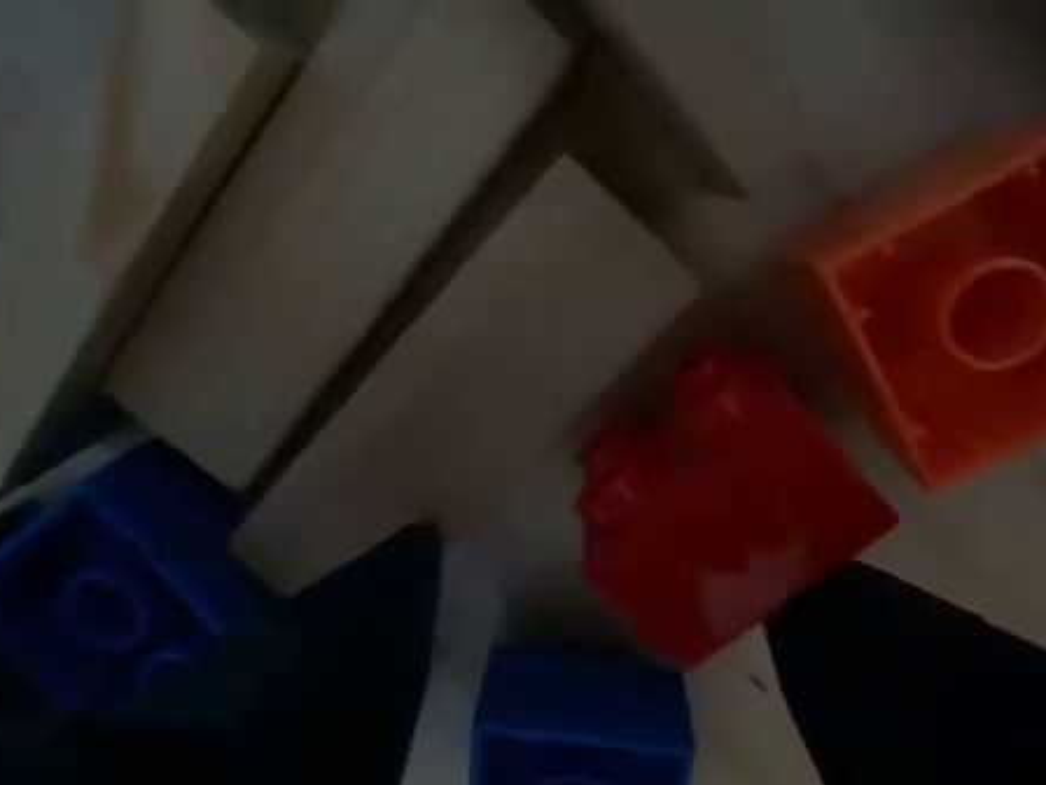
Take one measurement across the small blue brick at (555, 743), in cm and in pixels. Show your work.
Real size ≈ 3.1 cm
Edge pixels: (471, 740), (695, 750)
Size in pixels = √((695 - 471)² + (750 - 740)²) = 224 px
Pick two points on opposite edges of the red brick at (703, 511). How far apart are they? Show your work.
Real size ≈ 3.3 cm
Edge pixels: (598, 594), (819, 421)
Size in pixels = √((819 - 598)² + (594 - 421)²) = 281 px
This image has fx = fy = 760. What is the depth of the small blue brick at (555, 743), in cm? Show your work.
Depth = focal length · real size / size in pixels = 760 · 3.1 / 224 = 10.5 cm
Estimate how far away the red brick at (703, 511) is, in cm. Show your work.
Depth = focal length · real size / size in pixels = 760 · 3.3 / 281 = 8.9 cm
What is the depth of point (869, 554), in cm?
11.9
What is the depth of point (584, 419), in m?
0.114
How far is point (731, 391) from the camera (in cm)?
9.0
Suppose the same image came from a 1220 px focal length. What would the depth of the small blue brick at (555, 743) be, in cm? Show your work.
Depth = focal length · real size / size in pixels = 1220 · 3.1 / 224 = 16.9 cm
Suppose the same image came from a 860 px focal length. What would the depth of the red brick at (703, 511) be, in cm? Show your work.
Depth = focal length · real size / size in pixels = 860 · 3.3 / 281 = 10.1 cm
